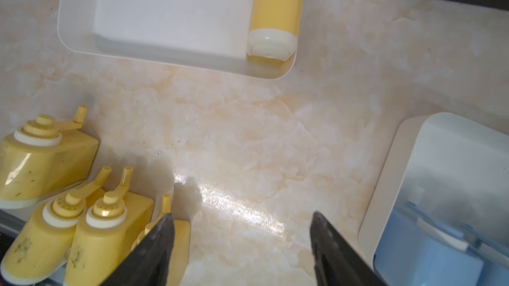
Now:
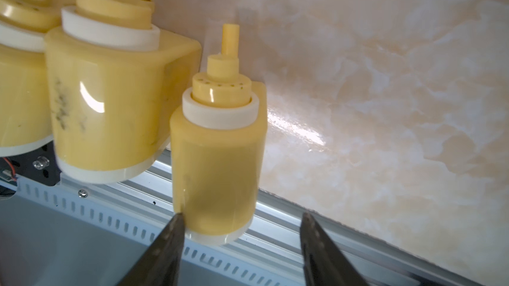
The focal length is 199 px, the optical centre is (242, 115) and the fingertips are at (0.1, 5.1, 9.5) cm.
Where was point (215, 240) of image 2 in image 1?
out of view
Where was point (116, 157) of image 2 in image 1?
[95, 281]
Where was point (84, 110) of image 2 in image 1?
[86, 258]
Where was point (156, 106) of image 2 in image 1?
[120, 250]
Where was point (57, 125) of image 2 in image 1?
[71, 266]
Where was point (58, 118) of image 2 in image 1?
[73, 262]
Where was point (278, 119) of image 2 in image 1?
[199, 244]
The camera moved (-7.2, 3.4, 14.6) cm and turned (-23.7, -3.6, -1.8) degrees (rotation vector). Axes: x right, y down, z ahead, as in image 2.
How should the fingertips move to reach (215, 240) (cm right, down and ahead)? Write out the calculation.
Match in image 1: out of view, so can't triangulate
Estimated depth ≈ 9.5 cm
Right of the camera ≈ -1.3 cm
Down from the camera ≈ 5.5 cm
From the fingertips = (right, down, depth) - fingertips = (-1.3, 5.5, 9.5) - (0.1, 5.1, 9.5) = (-1.4, 0.4, 0.0) cm
If I closed now, would that point be between the fingertips? yes
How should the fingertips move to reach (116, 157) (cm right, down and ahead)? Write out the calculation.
Match in image 1: (95, 281)
Lens distortion: small, but non-square pixels can throw off triangulation
Estimated depth ≈ 8.7 cm
Right of the camera ≈ -5.6 cm
Down from the camera ≈ 1.7 cm
From the fingertips = (right, down, depth) - fingertips = (-5.6, 1.7, 8.7) - (0.1, 5.1, 9.5) = (-5.7, -3.4, -0.8) cm
If I closed now, would that point be between the fingertips? no
